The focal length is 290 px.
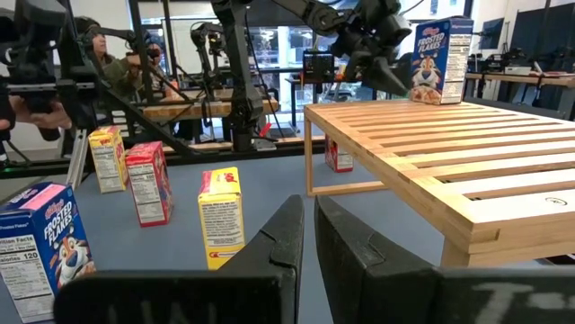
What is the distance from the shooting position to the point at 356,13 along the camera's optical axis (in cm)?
55.4

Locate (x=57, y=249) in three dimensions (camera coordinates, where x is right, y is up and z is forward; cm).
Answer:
(-23.3, -8.9, 29.7)

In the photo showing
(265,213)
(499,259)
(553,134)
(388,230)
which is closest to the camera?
(499,259)

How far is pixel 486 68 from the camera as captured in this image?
3.59m

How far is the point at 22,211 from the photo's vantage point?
0.27m

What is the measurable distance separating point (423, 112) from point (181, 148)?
568 mm

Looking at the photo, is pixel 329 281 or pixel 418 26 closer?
pixel 329 281

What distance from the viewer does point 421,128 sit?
32.0cm

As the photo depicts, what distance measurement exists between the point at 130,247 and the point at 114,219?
0.347ft

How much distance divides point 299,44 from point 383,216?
140.98 inches

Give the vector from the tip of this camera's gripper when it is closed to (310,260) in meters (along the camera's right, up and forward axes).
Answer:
(0.022, -0.109, 0.273)

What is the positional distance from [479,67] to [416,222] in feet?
13.82

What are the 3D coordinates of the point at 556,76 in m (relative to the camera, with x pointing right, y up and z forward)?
(2.599, 0.821, 2.773)

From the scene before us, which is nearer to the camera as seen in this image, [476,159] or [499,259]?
[499,259]

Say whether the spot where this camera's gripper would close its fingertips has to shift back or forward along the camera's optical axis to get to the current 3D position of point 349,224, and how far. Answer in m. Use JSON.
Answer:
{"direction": "back", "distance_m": 0.030}

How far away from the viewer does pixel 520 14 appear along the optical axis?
144.68 inches

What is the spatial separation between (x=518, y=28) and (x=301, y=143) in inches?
173.54

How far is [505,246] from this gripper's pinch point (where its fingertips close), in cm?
11.5

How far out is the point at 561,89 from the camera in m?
2.98

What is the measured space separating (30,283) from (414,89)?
565 millimetres

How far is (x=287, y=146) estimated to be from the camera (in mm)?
820

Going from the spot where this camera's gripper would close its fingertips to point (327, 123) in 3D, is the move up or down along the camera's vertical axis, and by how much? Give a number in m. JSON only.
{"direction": "up", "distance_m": 0.068}

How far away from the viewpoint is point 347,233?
2.93 inches

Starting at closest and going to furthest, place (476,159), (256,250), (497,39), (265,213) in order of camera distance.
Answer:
(256,250), (476,159), (265,213), (497,39)

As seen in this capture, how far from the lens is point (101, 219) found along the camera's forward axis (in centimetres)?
49.7

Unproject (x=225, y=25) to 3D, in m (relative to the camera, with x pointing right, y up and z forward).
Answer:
(-0.137, 0.317, 0.673)

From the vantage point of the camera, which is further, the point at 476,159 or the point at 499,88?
the point at 499,88
